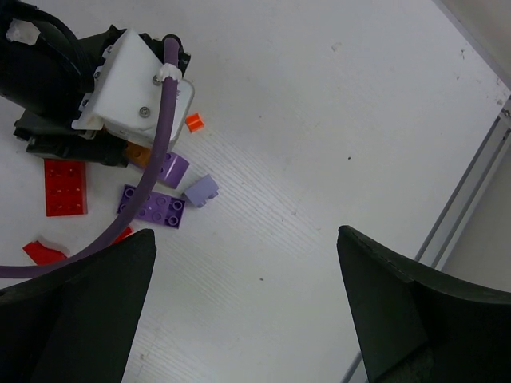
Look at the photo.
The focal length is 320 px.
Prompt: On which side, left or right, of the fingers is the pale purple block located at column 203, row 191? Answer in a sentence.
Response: To center on the pale purple block located at column 203, row 191, the arm must translate left.

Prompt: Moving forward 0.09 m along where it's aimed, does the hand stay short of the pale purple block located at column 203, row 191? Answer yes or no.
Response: yes

